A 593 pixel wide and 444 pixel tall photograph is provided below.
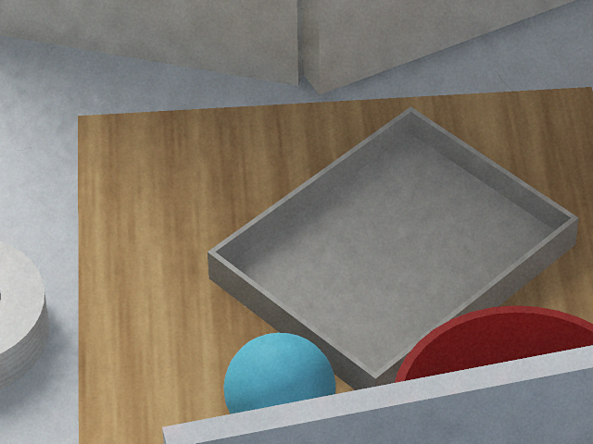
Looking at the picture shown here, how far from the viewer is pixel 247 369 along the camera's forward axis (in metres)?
0.770

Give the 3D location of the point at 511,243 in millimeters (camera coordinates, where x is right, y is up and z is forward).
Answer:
(83, -8, 854)

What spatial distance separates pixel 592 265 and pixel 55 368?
209 mm

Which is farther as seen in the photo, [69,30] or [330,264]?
[69,30]

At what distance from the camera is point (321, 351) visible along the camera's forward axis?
781mm

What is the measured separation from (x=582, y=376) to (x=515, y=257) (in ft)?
1.045

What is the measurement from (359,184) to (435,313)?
0.241 feet

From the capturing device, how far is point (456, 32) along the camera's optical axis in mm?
931

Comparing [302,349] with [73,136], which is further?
[73,136]

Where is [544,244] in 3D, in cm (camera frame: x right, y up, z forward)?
(9.4, -0.9, 83.7)

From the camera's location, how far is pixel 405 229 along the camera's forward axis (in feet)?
2.822

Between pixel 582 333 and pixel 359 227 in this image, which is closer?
pixel 582 333

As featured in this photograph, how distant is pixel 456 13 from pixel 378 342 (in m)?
0.171

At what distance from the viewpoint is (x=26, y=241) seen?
86.3 cm

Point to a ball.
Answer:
[276, 373]

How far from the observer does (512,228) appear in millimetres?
860

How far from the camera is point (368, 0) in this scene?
89.1 centimetres

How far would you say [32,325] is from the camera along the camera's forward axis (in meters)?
0.808
